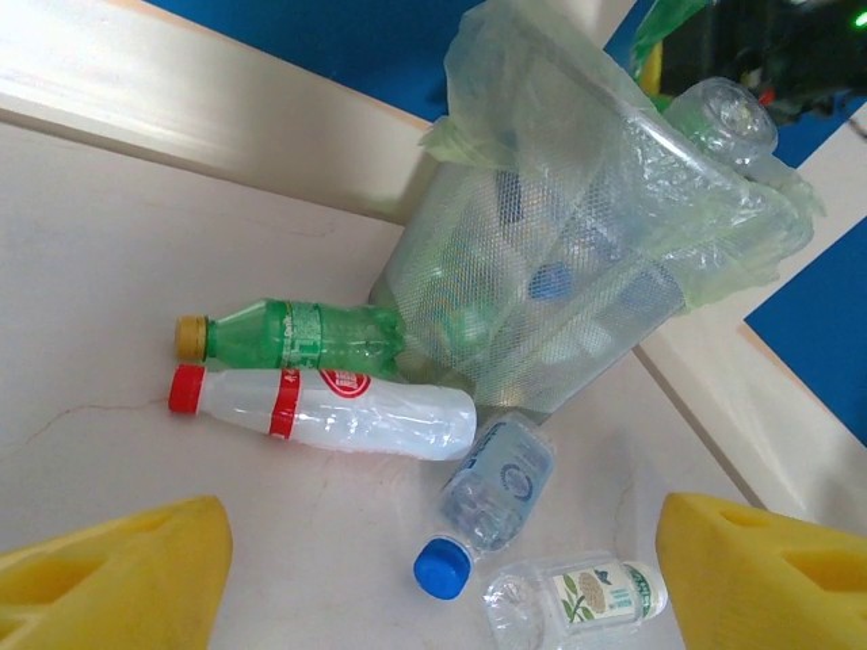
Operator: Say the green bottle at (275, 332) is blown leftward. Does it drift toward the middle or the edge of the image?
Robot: The edge.
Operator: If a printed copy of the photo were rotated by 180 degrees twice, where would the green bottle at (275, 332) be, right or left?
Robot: Left.
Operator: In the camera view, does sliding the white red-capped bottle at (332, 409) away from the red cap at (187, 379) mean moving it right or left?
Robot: Right.
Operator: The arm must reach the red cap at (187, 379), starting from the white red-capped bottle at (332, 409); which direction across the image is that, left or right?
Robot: Left.
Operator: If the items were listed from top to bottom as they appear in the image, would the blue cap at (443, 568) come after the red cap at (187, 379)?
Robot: Yes.
